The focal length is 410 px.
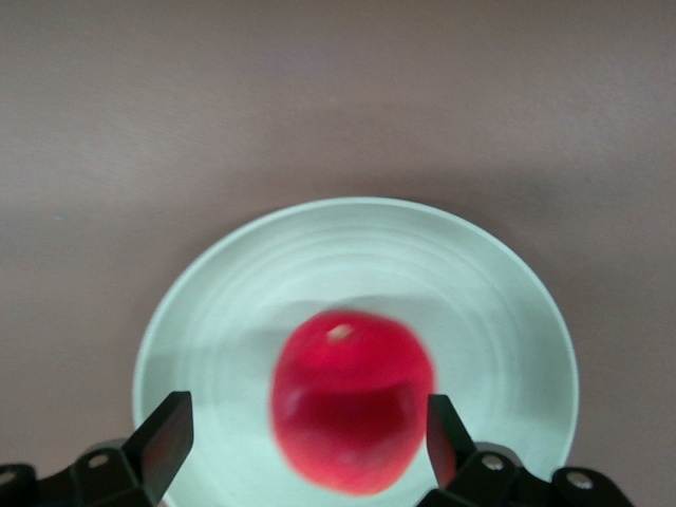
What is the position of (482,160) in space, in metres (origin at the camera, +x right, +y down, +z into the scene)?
(0.074, -0.050, 0.213)

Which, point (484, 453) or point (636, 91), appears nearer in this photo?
point (484, 453)

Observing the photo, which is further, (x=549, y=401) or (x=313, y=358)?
(x=549, y=401)

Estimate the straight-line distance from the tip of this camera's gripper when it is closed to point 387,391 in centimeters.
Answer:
4.5

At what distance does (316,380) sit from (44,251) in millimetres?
162

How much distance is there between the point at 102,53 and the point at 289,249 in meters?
0.134

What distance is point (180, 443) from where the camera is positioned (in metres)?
0.139

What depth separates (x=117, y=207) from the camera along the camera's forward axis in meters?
0.215

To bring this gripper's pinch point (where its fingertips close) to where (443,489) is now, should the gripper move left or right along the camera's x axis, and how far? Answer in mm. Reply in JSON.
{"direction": "right", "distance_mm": 34}

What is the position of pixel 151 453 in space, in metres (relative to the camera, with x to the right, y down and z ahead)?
(-0.055, 0.058, 0.118)

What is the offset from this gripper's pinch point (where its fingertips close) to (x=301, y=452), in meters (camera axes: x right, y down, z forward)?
(-0.008, 0.037, 0.035)

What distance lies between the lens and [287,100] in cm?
20.6

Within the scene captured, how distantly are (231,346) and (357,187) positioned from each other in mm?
110

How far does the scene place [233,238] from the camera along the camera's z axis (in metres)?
0.200

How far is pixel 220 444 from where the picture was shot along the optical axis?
23.3 centimetres

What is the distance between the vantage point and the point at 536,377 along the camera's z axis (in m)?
0.222

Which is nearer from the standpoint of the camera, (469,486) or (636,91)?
(469,486)

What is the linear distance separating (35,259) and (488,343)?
251 mm

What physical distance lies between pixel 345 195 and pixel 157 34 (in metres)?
0.122

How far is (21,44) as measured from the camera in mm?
200

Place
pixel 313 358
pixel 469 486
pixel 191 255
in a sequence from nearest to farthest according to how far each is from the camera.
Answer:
1. pixel 469 486
2. pixel 313 358
3. pixel 191 255

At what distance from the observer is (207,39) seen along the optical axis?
200 mm

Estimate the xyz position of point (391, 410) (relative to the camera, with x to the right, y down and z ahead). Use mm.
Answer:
(24, 74, 194)

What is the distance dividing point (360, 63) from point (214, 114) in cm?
7.8

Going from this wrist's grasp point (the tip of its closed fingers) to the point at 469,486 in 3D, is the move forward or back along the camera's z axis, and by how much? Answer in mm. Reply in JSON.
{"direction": "back", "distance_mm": 68}

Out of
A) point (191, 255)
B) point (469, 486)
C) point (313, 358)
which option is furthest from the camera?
point (191, 255)

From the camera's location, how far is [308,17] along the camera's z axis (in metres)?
0.199
